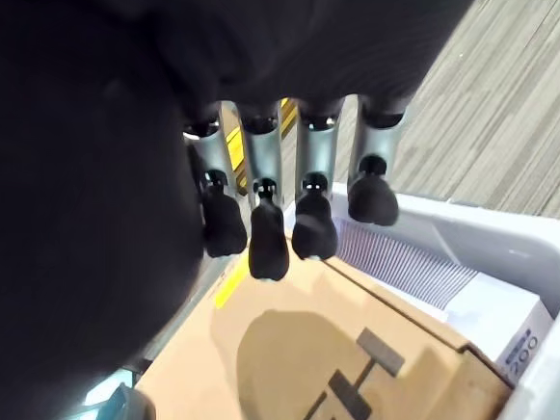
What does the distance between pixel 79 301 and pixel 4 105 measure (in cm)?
3.9

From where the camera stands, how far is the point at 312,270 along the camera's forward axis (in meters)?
0.330

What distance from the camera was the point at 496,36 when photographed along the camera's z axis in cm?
120.4

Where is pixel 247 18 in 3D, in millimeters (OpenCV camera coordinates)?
(-6, -36, 59)

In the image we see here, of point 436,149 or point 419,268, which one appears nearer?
point 419,268

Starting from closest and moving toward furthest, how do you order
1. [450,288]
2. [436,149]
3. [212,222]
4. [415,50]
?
[415,50] < [212,222] < [450,288] < [436,149]

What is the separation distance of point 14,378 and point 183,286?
0.040 m

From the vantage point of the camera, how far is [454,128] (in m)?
1.076

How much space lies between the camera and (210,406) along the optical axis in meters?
0.314

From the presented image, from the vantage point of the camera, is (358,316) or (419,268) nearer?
(358,316)

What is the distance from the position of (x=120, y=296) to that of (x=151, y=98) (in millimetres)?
43

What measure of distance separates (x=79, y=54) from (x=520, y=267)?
0.350m

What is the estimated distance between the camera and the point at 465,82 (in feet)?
3.847

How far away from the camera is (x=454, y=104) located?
1.142m

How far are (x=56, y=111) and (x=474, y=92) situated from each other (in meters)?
1.330

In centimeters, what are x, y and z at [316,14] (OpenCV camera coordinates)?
(0.7, -4.0, 6.5)

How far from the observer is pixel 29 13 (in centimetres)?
4.5

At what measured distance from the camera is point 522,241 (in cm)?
27.3

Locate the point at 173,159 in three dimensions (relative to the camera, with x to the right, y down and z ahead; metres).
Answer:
(-0.025, -0.012, 0.070)

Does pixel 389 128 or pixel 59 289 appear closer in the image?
pixel 59 289

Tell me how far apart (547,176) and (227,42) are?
0.986 metres

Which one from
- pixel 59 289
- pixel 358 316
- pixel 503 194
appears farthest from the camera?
pixel 503 194

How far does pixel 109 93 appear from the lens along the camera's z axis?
0.054 metres
